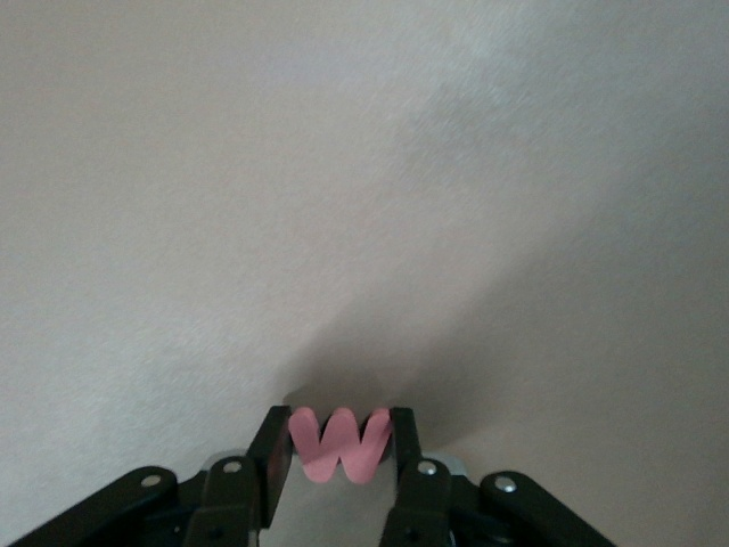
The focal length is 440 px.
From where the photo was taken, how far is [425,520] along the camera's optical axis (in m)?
0.089

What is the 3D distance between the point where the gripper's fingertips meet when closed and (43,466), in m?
0.112

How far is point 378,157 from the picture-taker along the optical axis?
0.153 metres

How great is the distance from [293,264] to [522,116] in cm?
9.4

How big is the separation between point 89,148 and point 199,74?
0.160 feet

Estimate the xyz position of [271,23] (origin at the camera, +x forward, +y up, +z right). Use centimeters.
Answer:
(15.4, 9.0, -3.4)

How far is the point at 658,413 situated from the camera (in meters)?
0.152

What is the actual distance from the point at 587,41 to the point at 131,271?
17.9 cm

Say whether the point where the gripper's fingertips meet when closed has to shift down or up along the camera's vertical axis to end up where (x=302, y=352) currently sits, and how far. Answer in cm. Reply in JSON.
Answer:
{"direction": "up", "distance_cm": 3.6}

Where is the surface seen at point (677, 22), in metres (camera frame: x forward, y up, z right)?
(0.147, 0.086, 0.104)

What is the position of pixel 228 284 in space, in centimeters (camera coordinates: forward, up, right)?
(15.8, -0.2, -5.0)

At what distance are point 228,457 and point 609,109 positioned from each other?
16.3cm

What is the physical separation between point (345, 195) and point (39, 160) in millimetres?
114

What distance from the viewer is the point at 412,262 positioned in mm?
154

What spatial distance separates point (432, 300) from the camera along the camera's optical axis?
0.154m

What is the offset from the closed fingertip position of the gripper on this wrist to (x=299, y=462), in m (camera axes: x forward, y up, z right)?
(-0.005, -0.004, -0.015)

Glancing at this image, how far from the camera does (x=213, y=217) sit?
15.8 centimetres

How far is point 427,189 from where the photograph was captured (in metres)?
0.153

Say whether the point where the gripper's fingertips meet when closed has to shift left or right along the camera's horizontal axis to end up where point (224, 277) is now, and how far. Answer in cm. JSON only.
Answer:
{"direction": "left", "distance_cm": 4.1}

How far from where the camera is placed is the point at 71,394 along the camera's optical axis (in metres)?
0.163

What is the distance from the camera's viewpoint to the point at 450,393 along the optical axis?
0.155 meters

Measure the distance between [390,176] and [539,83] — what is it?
0.060 metres
